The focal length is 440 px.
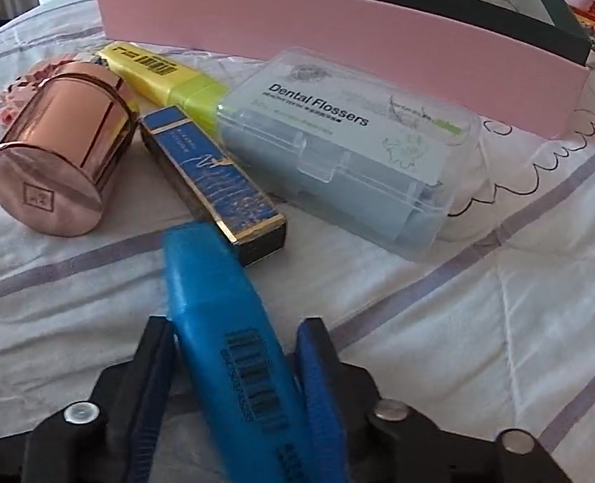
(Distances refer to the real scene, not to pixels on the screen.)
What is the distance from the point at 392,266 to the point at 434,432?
0.250ft

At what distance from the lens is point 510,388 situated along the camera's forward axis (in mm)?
119

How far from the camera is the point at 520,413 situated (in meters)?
0.114

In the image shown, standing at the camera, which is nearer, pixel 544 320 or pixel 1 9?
pixel 544 320

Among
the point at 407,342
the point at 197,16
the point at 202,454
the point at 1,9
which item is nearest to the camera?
the point at 202,454

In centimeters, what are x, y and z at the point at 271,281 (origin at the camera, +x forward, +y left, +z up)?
(13.8, 0.8, -1.3)

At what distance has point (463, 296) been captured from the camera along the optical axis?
139mm

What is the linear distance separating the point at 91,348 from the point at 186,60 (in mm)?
170

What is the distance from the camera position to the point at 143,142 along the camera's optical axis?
0.171 m

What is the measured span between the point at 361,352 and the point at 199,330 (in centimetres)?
4.8

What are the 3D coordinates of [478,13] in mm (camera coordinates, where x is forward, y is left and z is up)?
(172, -88, 103)

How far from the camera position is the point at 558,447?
10.6 centimetres

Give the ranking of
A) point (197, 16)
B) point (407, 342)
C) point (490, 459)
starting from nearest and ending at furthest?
1. point (490, 459)
2. point (407, 342)
3. point (197, 16)

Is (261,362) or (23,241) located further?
(23,241)

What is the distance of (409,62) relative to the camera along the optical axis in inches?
7.93

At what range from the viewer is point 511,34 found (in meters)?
0.173

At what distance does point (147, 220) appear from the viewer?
0.149 metres

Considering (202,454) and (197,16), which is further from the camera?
(197,16)

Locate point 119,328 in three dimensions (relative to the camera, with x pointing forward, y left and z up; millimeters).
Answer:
(122, 53, -27)

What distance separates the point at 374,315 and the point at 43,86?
0.475ft

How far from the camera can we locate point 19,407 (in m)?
0.101

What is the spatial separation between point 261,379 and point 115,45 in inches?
8.03

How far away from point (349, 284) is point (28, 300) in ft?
0.344
